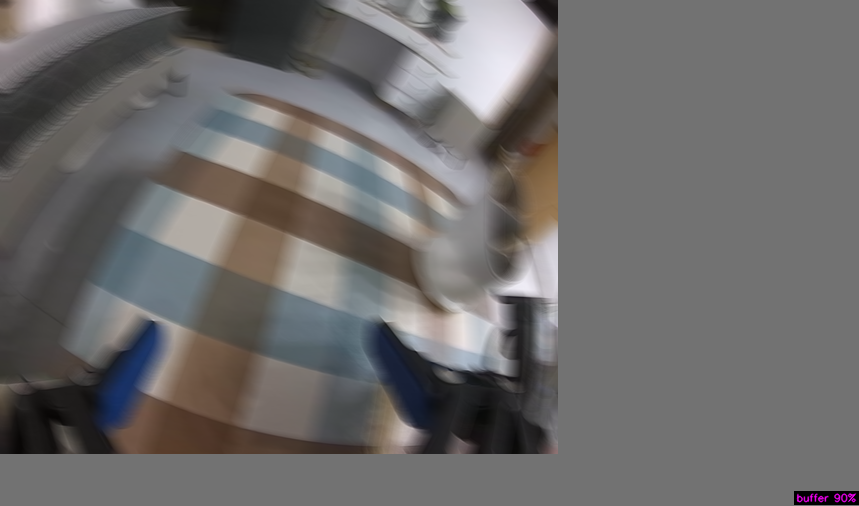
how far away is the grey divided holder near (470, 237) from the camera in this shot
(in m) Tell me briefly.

About 0.217 m from the camera.

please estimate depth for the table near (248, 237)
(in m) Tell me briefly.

I'd estimate 0.248 m.

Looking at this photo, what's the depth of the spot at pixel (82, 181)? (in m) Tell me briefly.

Looks like 0.594 m.

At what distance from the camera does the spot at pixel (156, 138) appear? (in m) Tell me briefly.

It's roughly 0.780 m from the lens.

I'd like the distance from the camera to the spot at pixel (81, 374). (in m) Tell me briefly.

It's about 0.053 m away.

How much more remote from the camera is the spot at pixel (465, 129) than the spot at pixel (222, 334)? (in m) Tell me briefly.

My estimate is 1.116 m.

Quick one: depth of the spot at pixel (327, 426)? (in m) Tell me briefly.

Roughly 0.163 m.

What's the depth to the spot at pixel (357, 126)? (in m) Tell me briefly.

1.302 m.

